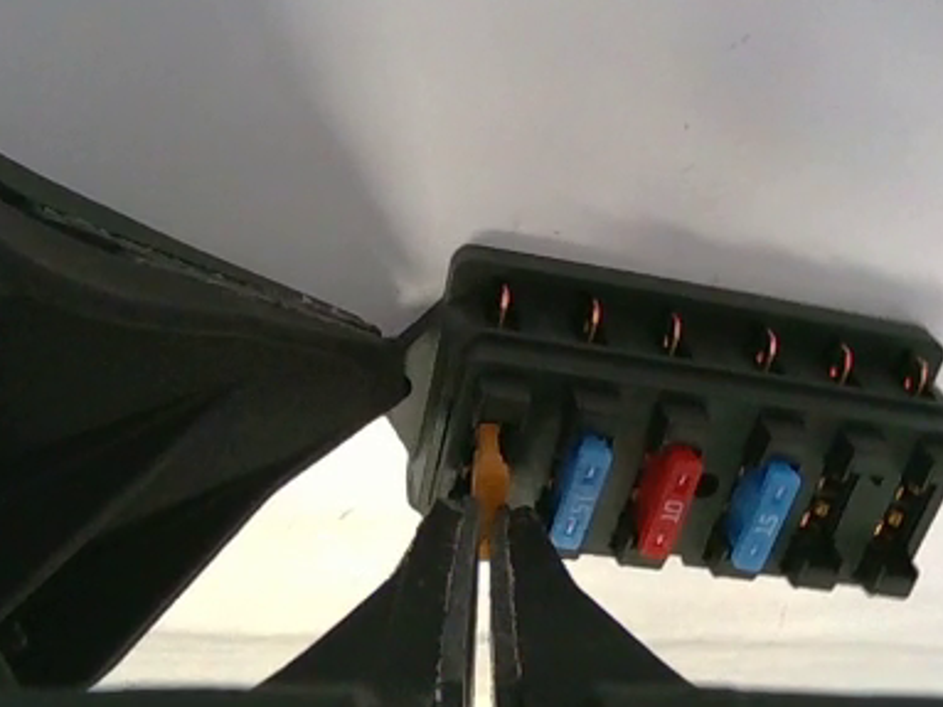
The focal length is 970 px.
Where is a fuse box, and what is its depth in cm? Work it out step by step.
Location: (744, 437)
Edge pixels: (659, 564), (709, 288)
Size in pixels = √((709 - 659)² + (564 - 288)²) = 280 px
Physical size ≈ 4.9 cm
Depth = focal length × physical size / size in pixels = 970 × 4.9 / 280 = 17.0 cm
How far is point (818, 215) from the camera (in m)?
0.174
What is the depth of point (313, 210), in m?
0.165
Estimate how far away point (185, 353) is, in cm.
12.6
